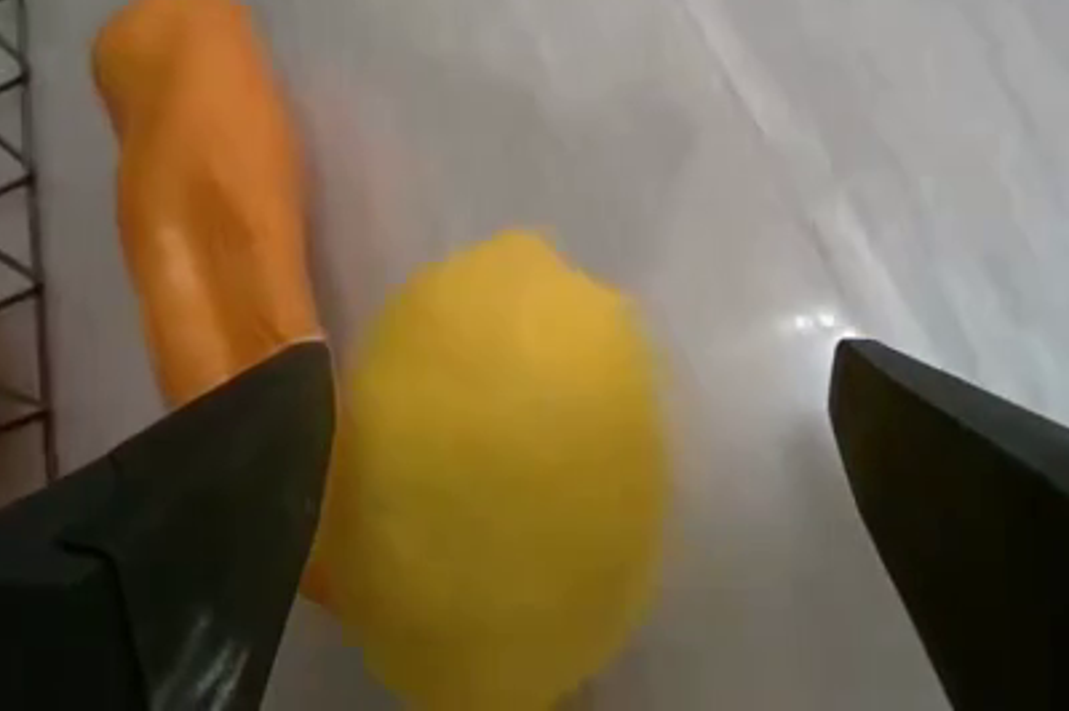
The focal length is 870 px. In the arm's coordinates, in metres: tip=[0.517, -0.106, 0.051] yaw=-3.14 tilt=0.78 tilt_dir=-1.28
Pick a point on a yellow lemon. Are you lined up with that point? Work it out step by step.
Yellow lemon: at (493, 458)
Where the gripper would land if lowered straight down: (590, 387)
Error right in the picture ≈ -0.012 m
Error up in the picture ≈ -0.009 m
Picture right, in the arm's axes = (cos(yaw), sin(yaw)) = (cos(-3.14), sin(-3.14)) = (-1.000, -0.002)
Picture up, in the arm's axes = (-sin(yaw), cos(yaw)) = (0.002, -1.000)
Move = error right * picture right + error up * picture up = -0.012 * (-1.000, -0.002) + (-0.009) * (0.002, -1.000) = (0.012, 0.009) m
New position = tip + move = (0.517, -0.106) + (0.012, 0.009) = (0.529, -0.097) m
Length of the move = sqrt(0.012^2 + 0.009^2) = 0.015 m
Lined up (within 0.02 m)? 0.015 < 0.02, so yes
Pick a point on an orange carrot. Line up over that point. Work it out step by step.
Orange carrot: at (207, 207)
Where the gripper would land if lowered straight down: (590, 387)
Error right in the picture ≈ -0.068 m
Error up in the picture ≈ 0.037 m
Picture right, in the arm's axes = (cos(yaw), sin(yaw)) = (cos(-3.14), sin(-3.14)) = (-1.000, -0.002)
Picture up, in the arm's axes = (-sin(yaw), cos(yaw)) = (0.002, -1.000)
Move = error right * picture right + error up * picture up = -0.068 * (-1.000, -0.002) + 0.037 * (0.002, -1.000) = (0.068, -0.037) m
New position = tip + move = (0.517, -0.106) + (0.068, -0.037) = (0.585, -0.143) m
Length of the move = sqrt(0.068^2 + (-0.037)^2) = 0.077 m
Lined up already (within 0.02 m)? 0.077 >= 0.02, so no
